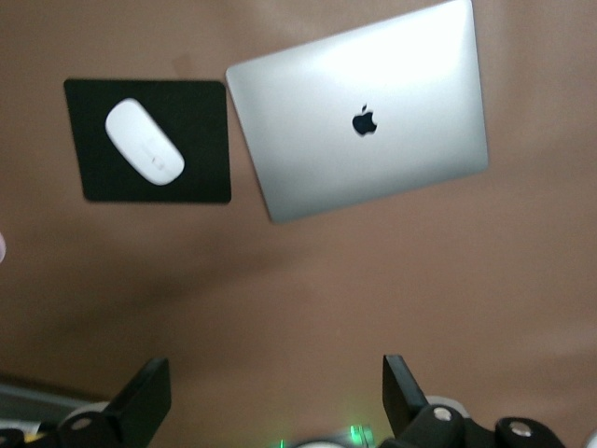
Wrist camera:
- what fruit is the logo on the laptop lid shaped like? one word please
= apple
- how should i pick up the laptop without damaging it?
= keep it closed and grip it gently by the edges
- Compute the depth of the spot at (143, 17) in camera coordinates. (Unit: cm)
= 42.9
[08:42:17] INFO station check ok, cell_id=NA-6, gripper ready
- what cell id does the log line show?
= it's NA-6
- quick check: the spot at (101, 30) or the spot at (211, 407) closer to cam?
= spot at (101, 30)
- Which is more close to camera, the spot at (553, 295) or the laptop @ (359, 121)?
= laptop @ (359, 121)
- Need depth of the spot at (424, 129) from the camera. (Unit: cm)
= 46.6
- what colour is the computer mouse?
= the mouse is white.
